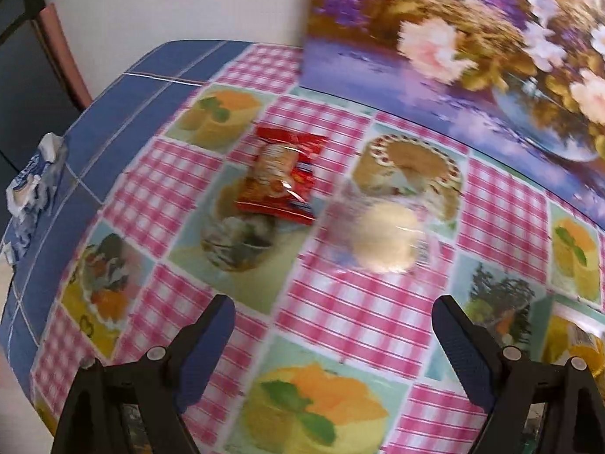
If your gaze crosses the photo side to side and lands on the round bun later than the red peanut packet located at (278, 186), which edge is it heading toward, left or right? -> right
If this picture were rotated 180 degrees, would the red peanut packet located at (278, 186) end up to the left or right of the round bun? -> right
